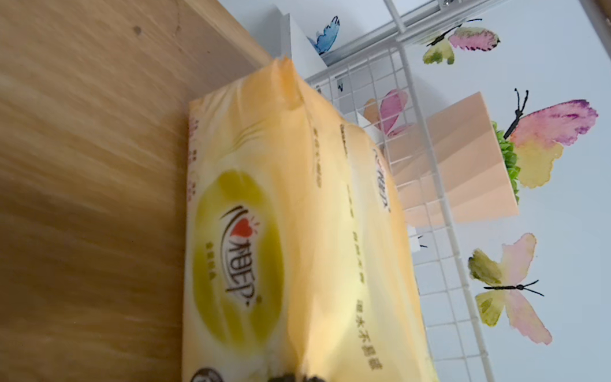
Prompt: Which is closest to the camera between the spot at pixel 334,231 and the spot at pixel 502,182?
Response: the spot at pixel 334,231

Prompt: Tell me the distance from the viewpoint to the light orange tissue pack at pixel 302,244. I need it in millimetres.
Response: 97 millimetres

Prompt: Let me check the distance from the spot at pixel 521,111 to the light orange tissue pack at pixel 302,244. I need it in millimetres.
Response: 539 millimetres

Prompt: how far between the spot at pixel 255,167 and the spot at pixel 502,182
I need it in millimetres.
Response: 358 millimetres

